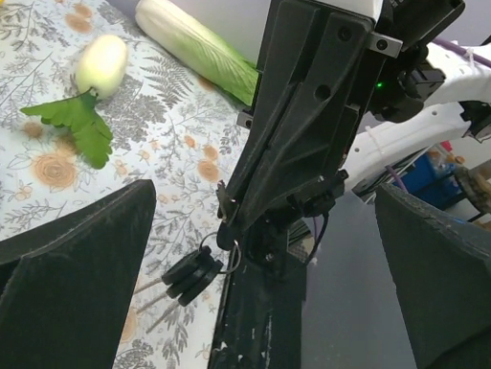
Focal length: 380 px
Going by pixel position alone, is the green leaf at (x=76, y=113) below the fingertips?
no
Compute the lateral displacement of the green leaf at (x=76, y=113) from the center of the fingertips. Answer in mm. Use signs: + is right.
-224
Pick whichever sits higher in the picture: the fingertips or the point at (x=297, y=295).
the fingertips
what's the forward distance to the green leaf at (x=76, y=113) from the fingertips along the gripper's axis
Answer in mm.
223
